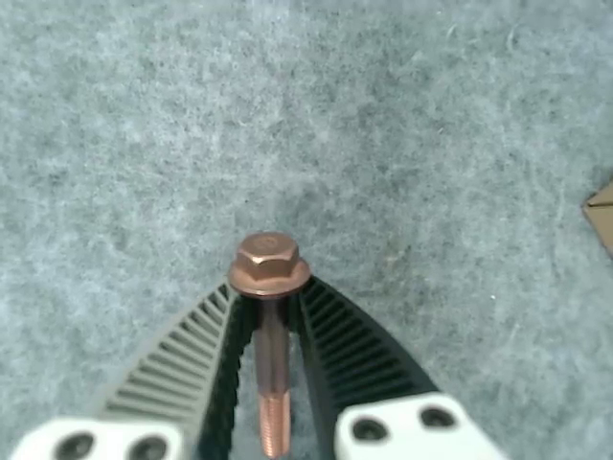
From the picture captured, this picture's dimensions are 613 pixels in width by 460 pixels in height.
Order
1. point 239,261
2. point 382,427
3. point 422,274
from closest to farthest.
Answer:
point 382,427
point 239,261
point 422,274

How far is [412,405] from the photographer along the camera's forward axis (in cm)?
7.8

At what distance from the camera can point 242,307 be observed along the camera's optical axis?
115 millimetres

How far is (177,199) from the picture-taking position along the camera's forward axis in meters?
0.143

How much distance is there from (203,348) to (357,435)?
4.0 cm

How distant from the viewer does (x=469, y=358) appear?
0.554ft

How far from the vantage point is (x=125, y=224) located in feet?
0.458

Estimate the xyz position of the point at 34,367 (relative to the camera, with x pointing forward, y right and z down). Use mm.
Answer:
(134, -81, 43)

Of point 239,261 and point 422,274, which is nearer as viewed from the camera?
point 239,261

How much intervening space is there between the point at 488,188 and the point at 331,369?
0.377ft

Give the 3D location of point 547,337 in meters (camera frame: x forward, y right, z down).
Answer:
(0.177, 0.101, 0.044)

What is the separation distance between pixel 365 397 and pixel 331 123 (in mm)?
102

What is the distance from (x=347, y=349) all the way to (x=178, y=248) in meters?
0.071

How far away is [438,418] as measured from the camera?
7.8 cm

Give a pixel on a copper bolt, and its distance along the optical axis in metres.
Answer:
(271,325), 0.123 metres

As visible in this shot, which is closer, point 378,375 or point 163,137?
point 378,375

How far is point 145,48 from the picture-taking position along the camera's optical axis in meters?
0.141

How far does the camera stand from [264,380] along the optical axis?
13.4 centimetres
